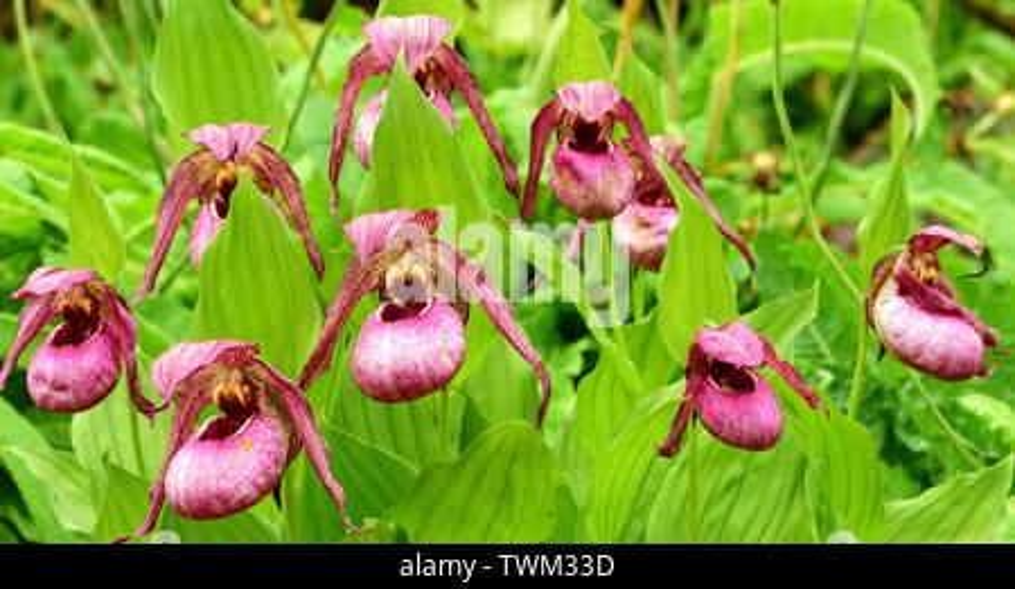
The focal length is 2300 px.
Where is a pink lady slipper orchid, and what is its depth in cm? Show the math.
Position in the image: (411, 310)
Edge pixels: (346, 233), (540, 420)
Apparent size = sqrt((540 - 346)^2 + (420 - 233)^2) = 269 px
Real size ≈ 9.1 cm
Distance from the camera = focal length * real size / apparent size = 2300 * 9.1 / 269 = 77.8 cm
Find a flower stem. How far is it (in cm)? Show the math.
Position in the image: (693, 484)
Edge pixels: (693, 418), (693, 540)
Apparent size = 540 - 418 = 122 px
Real size ≈ 4.4 cm
Distance from the camera = focal length * real size / apparent size = 2300 * 4.4 / 122 = 83.0 cm
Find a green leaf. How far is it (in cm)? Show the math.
Position in the image: (258, 285)
Edge pixels: (237, 186), (285, 373)
Apparent size = sqrt((285 - 237)^2 + (373 - 186)^2) = 193 px
Real size ≈ 6.8 cm
Distance from the camera = focal length * real size / apparent size = 2300 * 6.8 / 193 = 81.0 cm
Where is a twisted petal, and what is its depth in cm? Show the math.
Position in the image: (492, 310)
Edge pixels: (436, 240), (551, 393)
Apparent size = sqrt((551 - 436)^2 + (393 - 240)^2) = 191 px
Real size ≈ 6.5 cm
Distance from the camera = focal length * real size / apparent size = 2300 * 6.5 / 191 = 78.3 cm
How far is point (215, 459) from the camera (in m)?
0.750
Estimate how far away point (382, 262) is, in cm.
79.0
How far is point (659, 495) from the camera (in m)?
0.872
